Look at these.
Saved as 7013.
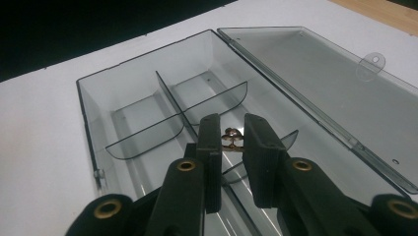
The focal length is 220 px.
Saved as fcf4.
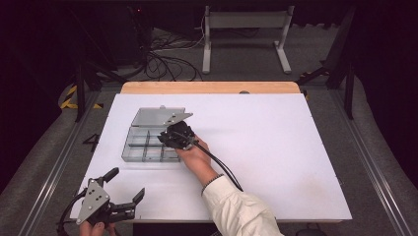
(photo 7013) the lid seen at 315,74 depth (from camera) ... 21.0 centimeters
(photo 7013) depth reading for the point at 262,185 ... 7.8 centimeters
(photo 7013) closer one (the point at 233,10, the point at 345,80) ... the point at 345,80
